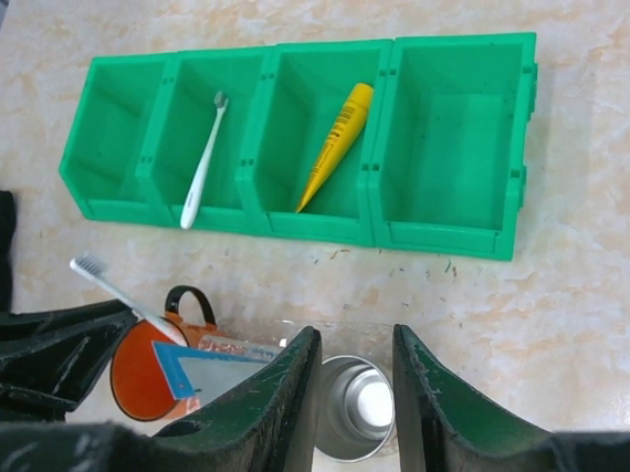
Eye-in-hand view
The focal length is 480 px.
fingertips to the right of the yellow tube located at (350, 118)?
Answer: Yes
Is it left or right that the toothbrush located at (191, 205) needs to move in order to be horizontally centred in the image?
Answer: Right
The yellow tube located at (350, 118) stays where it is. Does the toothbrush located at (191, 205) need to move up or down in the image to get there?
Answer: Up
